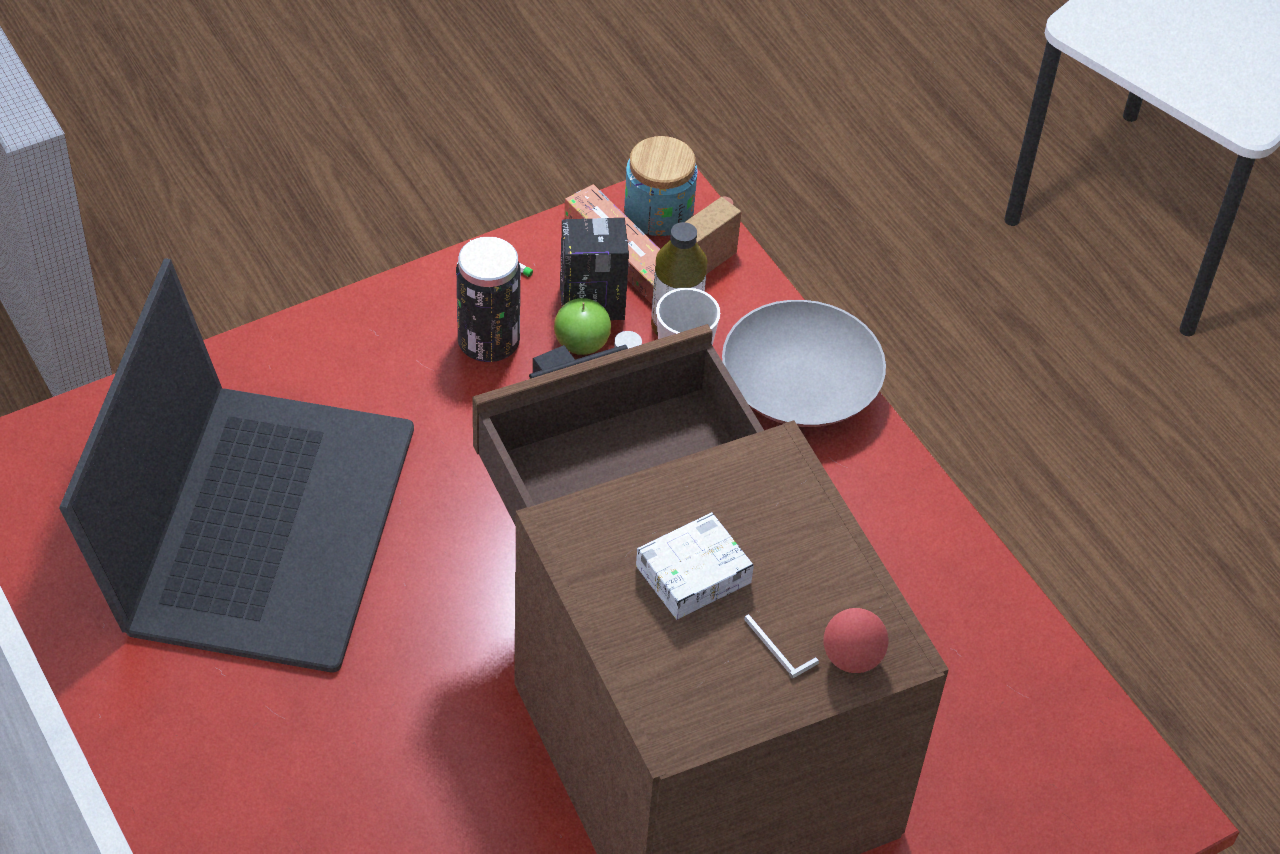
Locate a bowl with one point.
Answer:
(804, 362)

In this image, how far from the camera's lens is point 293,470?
2627 millimetres

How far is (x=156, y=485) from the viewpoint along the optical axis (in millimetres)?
2533

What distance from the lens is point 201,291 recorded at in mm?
4057

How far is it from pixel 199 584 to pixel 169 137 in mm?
1936

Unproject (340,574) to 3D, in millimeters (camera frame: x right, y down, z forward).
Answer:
(-324, 160, 2542)

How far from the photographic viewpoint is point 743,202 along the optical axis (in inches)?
167.45

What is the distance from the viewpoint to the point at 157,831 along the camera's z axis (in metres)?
2.35

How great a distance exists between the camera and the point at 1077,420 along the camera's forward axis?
3.97m

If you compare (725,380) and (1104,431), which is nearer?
(725,380)

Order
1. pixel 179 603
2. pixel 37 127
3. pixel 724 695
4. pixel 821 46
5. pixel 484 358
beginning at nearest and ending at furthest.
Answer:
pixel 724 695 → pixel 179 603 → pixel 484 358 → pixel 37 127 → pixel 821 46

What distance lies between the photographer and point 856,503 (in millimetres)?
2650

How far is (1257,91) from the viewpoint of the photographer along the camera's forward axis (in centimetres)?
382.2

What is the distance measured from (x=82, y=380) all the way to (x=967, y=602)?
1779mm

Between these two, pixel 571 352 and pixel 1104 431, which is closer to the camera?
pixel 571 352

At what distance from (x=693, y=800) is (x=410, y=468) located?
678 mm

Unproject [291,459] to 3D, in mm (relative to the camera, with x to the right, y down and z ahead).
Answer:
(-391, 36, 2636)

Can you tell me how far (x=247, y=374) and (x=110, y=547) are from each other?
1.195 feet

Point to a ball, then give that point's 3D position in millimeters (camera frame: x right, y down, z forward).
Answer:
(855, 640), at (193, 191, 2103)
